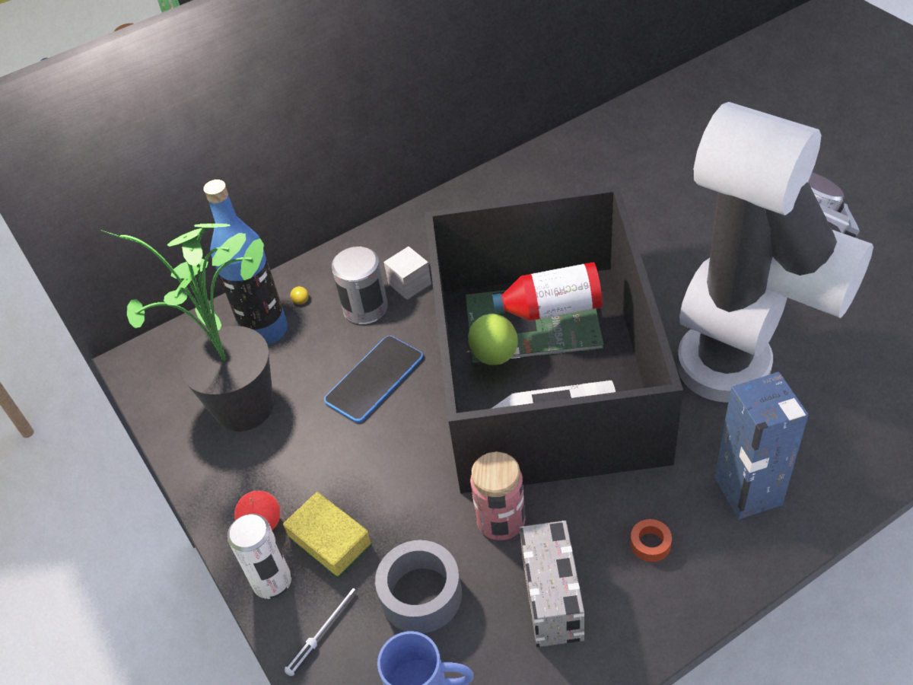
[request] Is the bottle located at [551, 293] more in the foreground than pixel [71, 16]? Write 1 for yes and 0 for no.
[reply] 1
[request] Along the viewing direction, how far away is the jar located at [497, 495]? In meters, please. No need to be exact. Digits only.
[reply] 1.3
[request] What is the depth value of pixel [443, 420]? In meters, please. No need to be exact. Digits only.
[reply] 1.5
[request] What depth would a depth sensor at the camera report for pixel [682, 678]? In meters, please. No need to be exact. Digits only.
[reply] 1.8
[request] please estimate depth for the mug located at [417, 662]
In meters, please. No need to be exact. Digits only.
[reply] 1.2
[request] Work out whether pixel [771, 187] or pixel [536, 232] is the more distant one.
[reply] pixel [536, 232]
